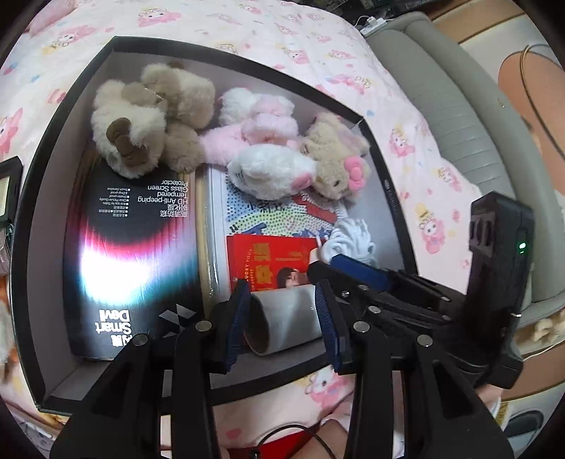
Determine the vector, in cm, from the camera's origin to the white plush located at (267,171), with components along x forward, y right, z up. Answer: (15.1, -0.9, 4.2)
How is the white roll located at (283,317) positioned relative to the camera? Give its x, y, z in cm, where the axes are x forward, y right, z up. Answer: (12.6, 0.2, -5.4)
